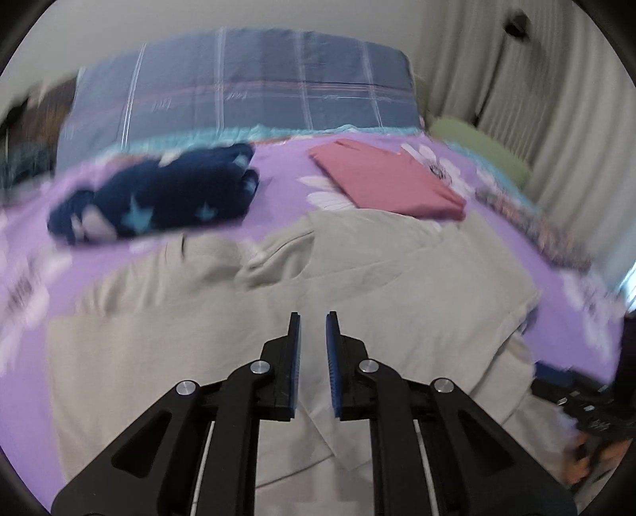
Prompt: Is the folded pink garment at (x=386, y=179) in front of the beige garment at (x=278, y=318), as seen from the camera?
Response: no

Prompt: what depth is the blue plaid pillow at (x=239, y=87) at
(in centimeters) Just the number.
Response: 64.3

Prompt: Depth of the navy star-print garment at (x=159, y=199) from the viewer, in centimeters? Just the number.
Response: 23.6

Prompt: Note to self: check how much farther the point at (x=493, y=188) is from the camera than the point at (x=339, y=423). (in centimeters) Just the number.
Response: 43.9

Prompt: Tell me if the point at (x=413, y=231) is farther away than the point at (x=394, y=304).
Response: yes

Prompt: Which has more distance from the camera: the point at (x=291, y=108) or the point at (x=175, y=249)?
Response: point at (x=291, y=108)

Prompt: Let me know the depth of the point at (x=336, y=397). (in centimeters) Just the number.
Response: 6.6

